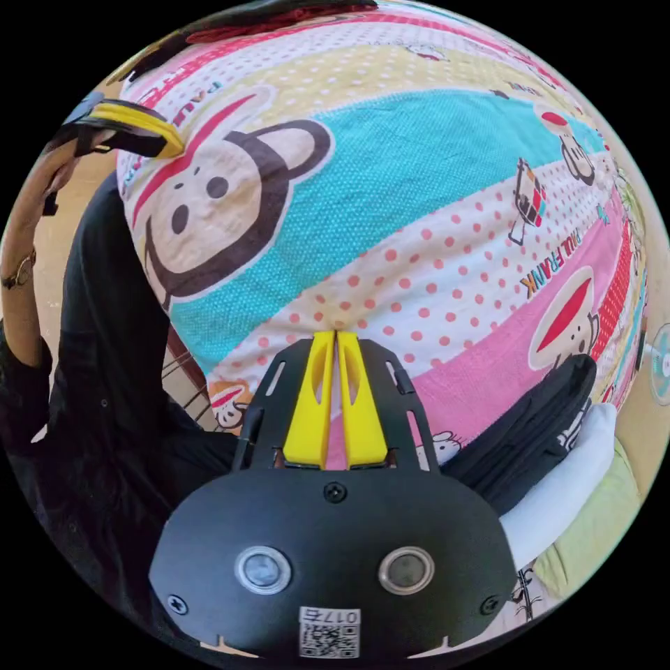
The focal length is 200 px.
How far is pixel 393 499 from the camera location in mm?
42

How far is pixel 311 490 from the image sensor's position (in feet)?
0.147

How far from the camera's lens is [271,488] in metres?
0.044
